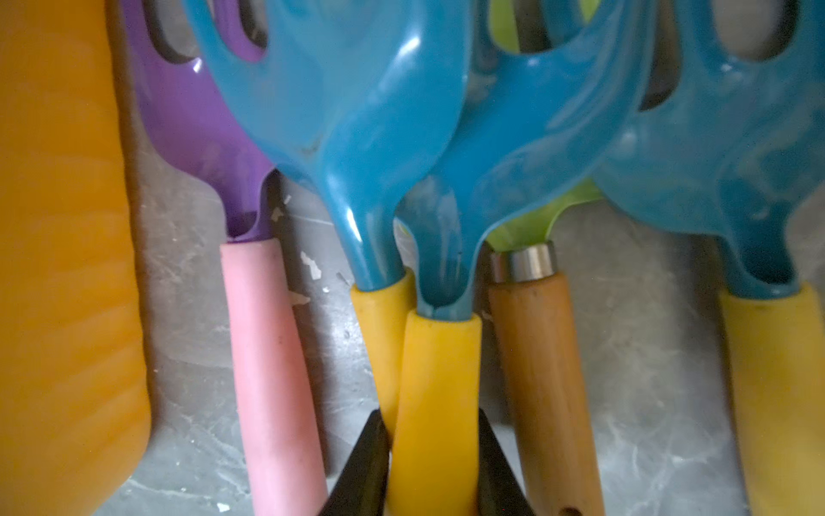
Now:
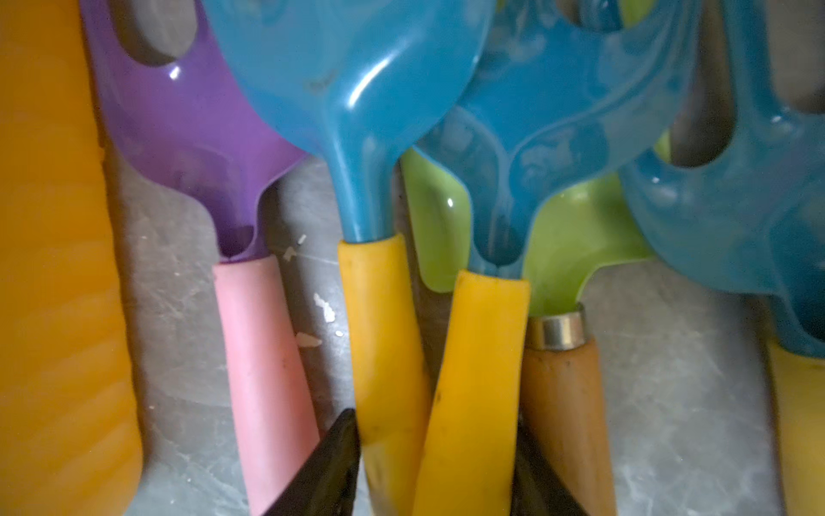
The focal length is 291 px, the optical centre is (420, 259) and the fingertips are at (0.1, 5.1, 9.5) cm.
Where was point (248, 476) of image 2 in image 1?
[247, 442]
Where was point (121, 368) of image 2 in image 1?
[130, 335]
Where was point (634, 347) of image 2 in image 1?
[609, 291]
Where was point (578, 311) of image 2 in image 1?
[546, 245]
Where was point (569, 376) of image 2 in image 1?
[537, 306]
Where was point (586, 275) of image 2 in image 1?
[555, 214]
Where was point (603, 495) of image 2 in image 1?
[581, 442]
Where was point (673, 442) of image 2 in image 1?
[653, 385]
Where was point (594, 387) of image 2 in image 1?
[564, 320]
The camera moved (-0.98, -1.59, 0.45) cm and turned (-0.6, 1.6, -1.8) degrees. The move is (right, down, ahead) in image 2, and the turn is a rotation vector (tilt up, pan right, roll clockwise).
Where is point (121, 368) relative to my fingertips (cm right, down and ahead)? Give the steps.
Same point in image 1: (130, 335)
Lens distortion: small
With the camera's turn undone = (130, 335) rotated by (0.6, -1.6, 1.8) degrees = (112, 324)
Shift in y = 324 - 368 = -44 px
Pixels from centre = 324 - 259 = 65 px
Depth = (focal length * move down - pixels from centre * move ahead) / shift = (291 * (-1.59) - 65 * 0.45) / (-44) = (-462.69 - 29.25) / (-44) = -491.94 / (-44) = 11.2 cm
Right of the camera: about -11.6 cm
Down from the camera: about 3.9 cm
From the fingertips = (right, down, depth) - fingertips = (-11.6, 3.9, 11.2) - (0.1, 5.1, 9.5) = (-11.7, -1.2, 1.7) cm
Would the fingertips close on that exact spot? no
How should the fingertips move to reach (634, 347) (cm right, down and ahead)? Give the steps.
Same point in image 1: (609, 291)
Lens distortion: small
With the camera's turn undone = (609, 291) rotated by (0.6, -1.6, 1.8) degrees = (596, 293)
Shift in y = 293 - 347 = -54 px
Pixels from centre = 293 - 259 = 34 px
Depth = (focal length * move down - pixels from centre * move ahead) / shift = (291 * (-1.59) - 34 * 0.45) / (-54) = (-462.69 - 15.3) / (-54) = -477.99 / (-54) = 8.9 cm
Right of the camera: about 6.5 cm
Down from the camera: about 2.5 cm
From the fingertips = (right, down, depth) - fingertips = (6.5, 2.5, 8.9) - (0.1, 5.1, 9.5) = (6.4, -2.6, -0.6) cm
Would the fingertips close on that exact spot? no
